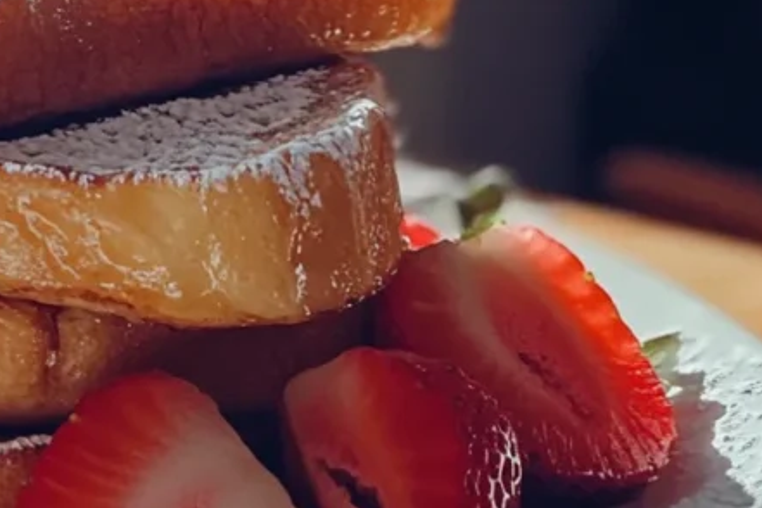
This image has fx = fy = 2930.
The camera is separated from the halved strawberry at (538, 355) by 0.349 m.
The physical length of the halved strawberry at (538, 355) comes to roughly 0.039 m.
